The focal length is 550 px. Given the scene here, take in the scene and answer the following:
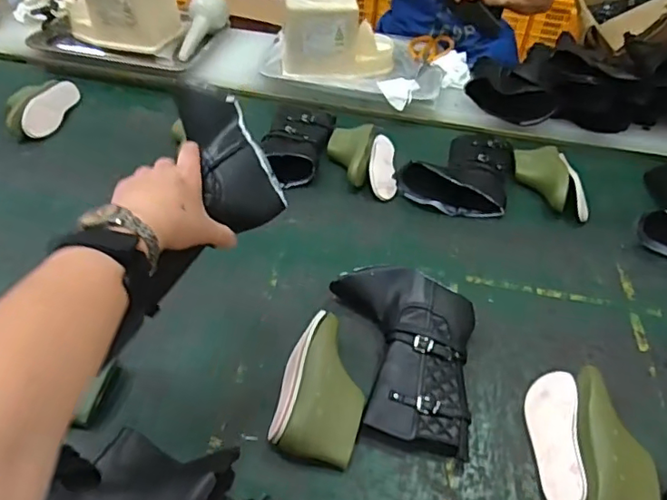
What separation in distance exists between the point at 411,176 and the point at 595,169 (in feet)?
1.282

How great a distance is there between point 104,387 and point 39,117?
25.04 inches

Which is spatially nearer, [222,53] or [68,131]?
[68,131]

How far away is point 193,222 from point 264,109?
732 millimetres

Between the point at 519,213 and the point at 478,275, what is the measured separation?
179 mm

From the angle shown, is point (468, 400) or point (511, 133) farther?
point (511, 133)

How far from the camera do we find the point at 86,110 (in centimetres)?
113.1

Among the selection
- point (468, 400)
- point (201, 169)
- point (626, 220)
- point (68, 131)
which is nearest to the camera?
point (201, 169)

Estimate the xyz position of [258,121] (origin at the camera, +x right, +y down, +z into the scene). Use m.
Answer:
(-0.151, -0.259, 1.102)

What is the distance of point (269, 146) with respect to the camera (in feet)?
3.341

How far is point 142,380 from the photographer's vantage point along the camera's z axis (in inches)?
27.80

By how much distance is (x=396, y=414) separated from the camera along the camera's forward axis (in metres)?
0.657

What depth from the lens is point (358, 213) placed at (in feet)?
3.162

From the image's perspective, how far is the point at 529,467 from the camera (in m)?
0.650

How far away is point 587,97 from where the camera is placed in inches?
44.60

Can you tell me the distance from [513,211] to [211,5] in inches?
32.83

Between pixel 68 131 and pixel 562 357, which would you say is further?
pixel 68 131

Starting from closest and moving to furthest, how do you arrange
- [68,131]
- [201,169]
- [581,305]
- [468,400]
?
[201,169], [468,400], [581,305], [68,131]

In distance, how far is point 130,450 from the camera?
482mm

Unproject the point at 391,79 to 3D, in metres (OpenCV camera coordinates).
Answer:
(0.128, -0.377, 1.213)

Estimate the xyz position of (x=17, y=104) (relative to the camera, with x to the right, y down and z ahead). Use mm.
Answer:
(-604, -278, 1049)

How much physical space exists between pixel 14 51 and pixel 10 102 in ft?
1.184

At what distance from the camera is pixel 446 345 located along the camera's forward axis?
0.716 meters
